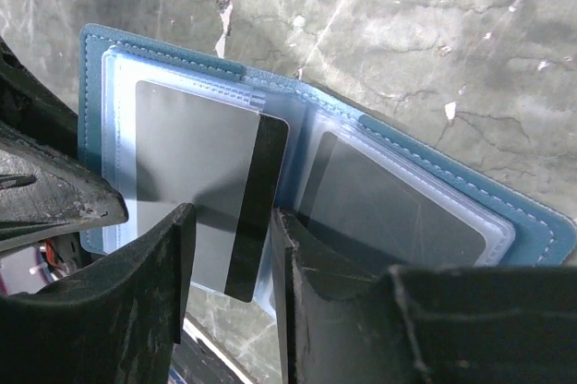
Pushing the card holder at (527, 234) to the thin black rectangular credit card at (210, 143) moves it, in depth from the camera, farther
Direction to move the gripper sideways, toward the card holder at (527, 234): right.
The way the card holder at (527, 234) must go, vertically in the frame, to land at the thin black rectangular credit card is up.
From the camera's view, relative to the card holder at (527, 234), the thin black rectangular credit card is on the left.
